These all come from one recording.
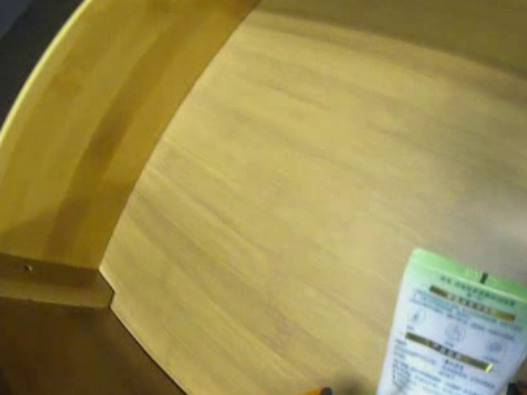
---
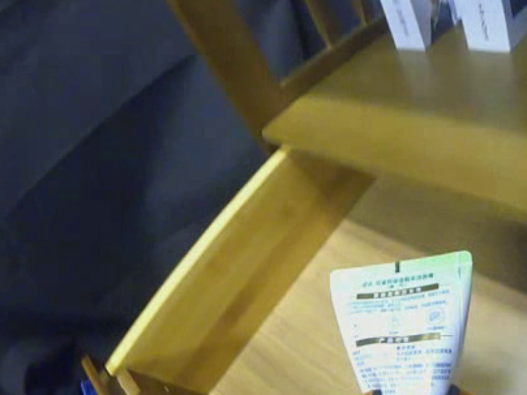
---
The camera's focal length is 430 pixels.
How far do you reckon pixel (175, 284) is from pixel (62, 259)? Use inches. 24.7 inches
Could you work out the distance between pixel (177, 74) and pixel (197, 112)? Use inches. 3.9 inches
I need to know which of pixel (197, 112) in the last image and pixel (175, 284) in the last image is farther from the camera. pixel (197, 112) in the last image
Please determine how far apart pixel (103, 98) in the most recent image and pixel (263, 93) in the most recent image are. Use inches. 21.9 inches
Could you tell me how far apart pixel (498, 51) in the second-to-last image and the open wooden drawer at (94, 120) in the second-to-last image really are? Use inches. 8.2 inches
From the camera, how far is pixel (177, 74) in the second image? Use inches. 31.6 inches
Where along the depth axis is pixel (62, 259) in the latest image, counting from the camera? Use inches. 31.2 inches
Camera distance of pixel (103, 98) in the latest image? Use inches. 29.7 inches
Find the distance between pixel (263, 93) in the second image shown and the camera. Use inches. 12.3 inches
